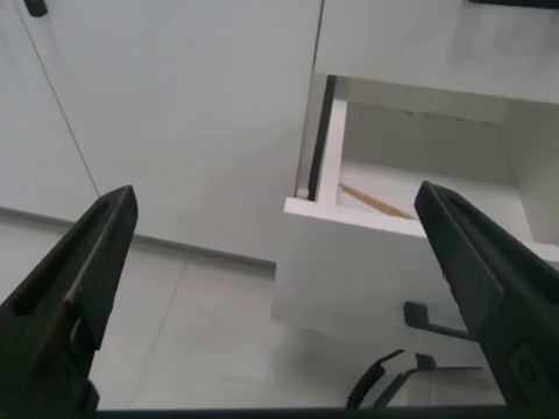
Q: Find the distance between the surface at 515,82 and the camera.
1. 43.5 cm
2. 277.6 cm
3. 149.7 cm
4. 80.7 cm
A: 1
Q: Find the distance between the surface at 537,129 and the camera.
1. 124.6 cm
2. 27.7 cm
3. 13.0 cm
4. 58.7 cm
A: 4
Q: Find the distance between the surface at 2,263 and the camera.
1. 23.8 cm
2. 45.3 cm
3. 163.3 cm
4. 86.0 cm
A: 4
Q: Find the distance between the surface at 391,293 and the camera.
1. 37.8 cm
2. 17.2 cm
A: 1
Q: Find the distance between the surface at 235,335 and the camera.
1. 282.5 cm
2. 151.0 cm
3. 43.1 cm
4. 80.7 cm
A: 4
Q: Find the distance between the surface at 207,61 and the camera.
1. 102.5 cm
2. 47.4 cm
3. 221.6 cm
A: 2
